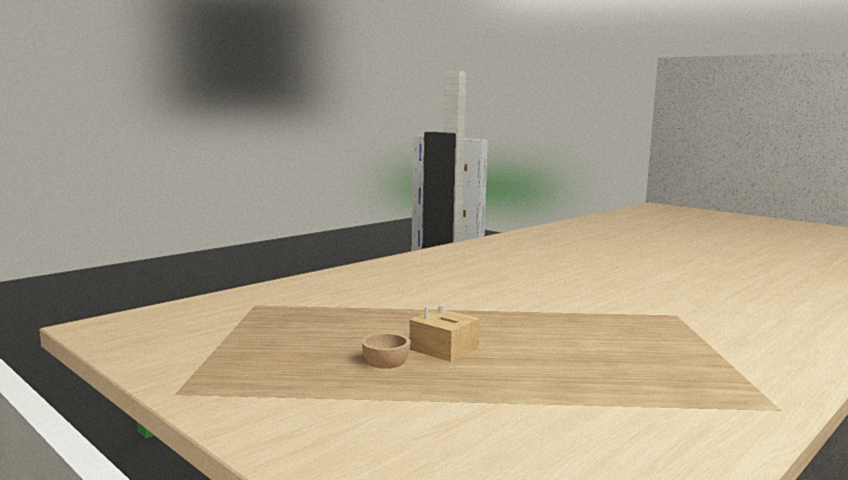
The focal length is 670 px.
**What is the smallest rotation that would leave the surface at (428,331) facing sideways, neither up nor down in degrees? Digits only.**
0

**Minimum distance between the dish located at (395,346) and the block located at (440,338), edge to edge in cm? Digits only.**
2.1

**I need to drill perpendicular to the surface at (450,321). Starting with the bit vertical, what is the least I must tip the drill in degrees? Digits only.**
1

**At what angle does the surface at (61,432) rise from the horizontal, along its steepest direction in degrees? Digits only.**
0

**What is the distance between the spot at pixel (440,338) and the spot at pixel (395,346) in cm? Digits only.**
6.3

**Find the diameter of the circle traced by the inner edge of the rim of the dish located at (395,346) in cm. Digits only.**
5.4

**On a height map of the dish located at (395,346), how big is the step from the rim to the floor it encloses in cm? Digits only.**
2.4

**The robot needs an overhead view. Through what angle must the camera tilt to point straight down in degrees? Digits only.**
78

